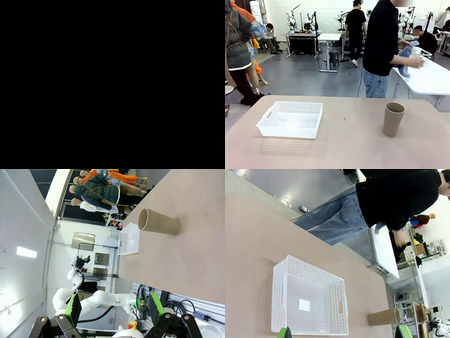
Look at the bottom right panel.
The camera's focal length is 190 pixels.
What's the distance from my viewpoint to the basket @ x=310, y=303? In this image, the depth of the basket @ x=310, y=303 is roughly 63.0 centimetres.
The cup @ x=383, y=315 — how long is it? Based on the photo, the length of the cup @ x=383, y=315 is estimated at 17.1 centimetres.
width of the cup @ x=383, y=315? Side to side, the width of the cup @ x=383, y=315 is about 7.3 centimetres.
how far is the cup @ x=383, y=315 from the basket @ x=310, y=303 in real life The cup @ x=383, y=315 lies at a distance from the basket @ x=310, y=303 of about 44.7 centimetres.
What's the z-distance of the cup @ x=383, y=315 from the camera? The range from the camera to the cup @ x=383, y=315 is 91.9 centimetres.
